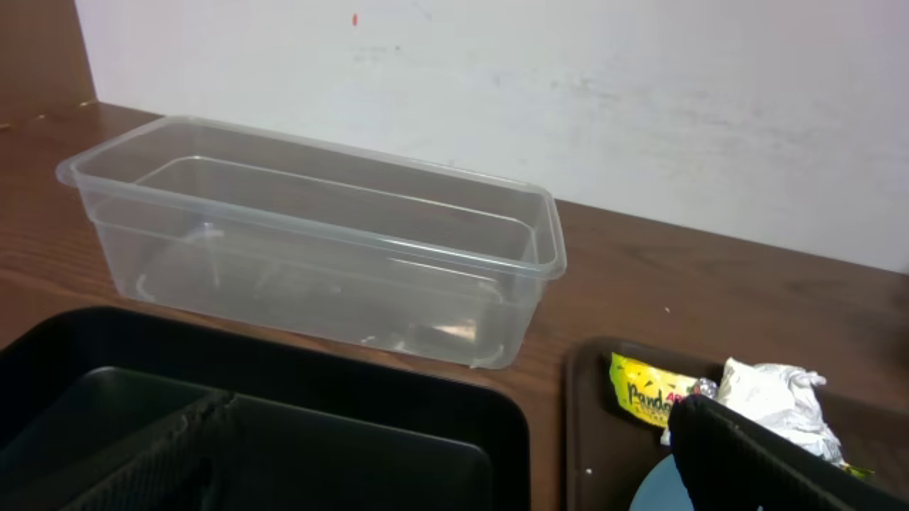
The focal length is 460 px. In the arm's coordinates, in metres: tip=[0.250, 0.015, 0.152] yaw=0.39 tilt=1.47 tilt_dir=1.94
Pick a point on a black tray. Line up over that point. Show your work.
Black tray: pixel (374, 437)
Going straight down, the gripper lands: below the image
Offset right in the image ≈ -0.019 m
Offset up in the image ≈ 0.108 m
Image right, in the arm's axes = (cos(yaw), sin(yaw)) = (cos(0.39), sin(0.39)) = (0.925, 0.380)
Image up, in the arm's axes = (-sin(yaw), cos(yaw)) = (-0.380, 0.925)
Move = offset right * image right + offset up * image up = -0.019 * (0.925, 0.380) + 0.108 * (-0.380, 0.925) = (-0.059, 0.093) m
Target = tip + move = (0.250, 0.015) + (-0.059, 0.093) = (0.191, 0.108) m
Distance to move = sqrt((-0.059)^2 + 0.093^2) = 0.110 m
Already lined up (within 0.02 m)? 0.110 >= 0.02, so no
